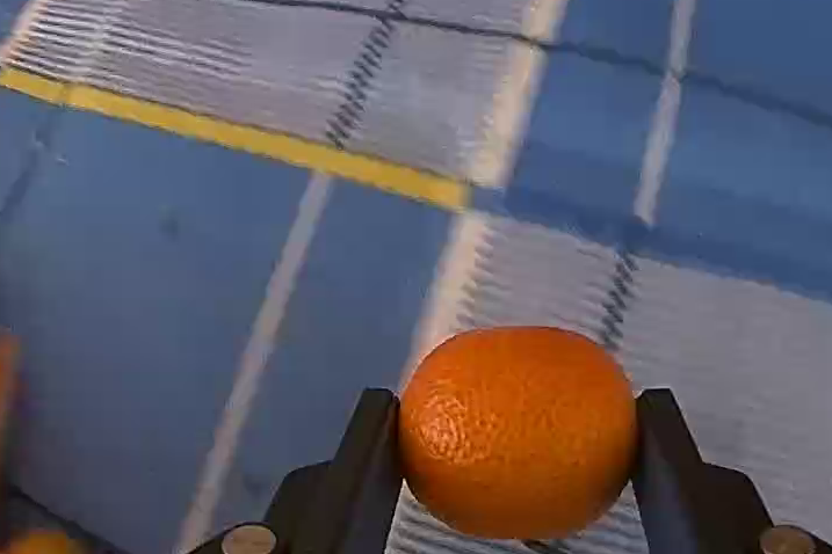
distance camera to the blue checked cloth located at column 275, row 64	7 inches
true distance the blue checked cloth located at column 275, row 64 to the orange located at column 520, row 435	5 inches
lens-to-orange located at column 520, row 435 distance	4 inches
